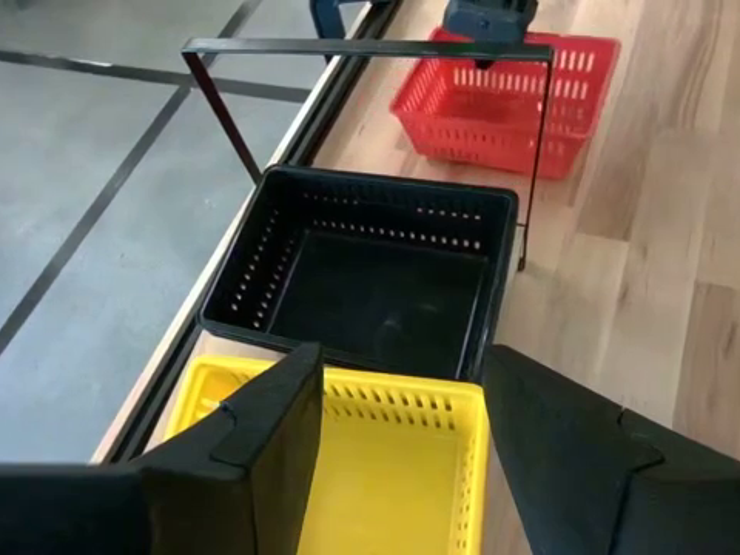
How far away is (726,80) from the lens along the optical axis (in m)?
0.41

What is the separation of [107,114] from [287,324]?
2210mm

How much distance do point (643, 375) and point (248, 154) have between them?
0.31m

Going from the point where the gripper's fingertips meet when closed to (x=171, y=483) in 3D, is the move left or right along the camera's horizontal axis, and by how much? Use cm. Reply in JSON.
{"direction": "left", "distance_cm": 2.5}

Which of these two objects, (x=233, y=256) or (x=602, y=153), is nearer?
(x=233, y=256)

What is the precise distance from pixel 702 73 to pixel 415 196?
30.4 centimetres

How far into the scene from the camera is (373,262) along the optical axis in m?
0.34

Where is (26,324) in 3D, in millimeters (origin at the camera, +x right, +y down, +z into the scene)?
(-1144, 157, 1642)

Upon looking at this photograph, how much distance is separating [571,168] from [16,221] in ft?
7.06

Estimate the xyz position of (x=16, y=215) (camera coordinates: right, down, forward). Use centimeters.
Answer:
(-138.3, -24.4, 192.8)

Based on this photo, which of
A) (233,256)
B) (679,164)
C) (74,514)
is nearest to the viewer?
(74,514)

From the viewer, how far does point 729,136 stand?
383 millimetres

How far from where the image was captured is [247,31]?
2.20 meters

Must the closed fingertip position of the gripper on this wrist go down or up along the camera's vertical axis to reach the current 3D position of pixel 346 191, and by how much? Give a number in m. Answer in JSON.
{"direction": "up", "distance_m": 0.074}

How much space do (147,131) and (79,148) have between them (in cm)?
31.1

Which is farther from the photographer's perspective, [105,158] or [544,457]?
[105,158]

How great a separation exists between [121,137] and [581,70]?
2.05m

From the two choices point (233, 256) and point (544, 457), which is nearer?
point (544, 457)

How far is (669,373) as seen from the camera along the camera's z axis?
309 mm

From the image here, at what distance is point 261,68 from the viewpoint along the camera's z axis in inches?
80.62

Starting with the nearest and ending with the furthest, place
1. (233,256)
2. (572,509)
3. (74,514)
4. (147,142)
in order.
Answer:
(74,514)
(572,509)
(233,256)
(147,142)

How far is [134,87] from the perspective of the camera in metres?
2.18

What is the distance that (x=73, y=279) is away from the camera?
1.70 m

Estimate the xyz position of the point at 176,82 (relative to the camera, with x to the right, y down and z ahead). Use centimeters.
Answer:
(-82.7, -83.4, 212.7)

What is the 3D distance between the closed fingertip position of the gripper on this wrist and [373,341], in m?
0.21

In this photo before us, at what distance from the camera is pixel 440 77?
0.46 metres

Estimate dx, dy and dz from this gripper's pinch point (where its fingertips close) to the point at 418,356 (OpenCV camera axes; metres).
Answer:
(0.020, 0.029, 0.198)
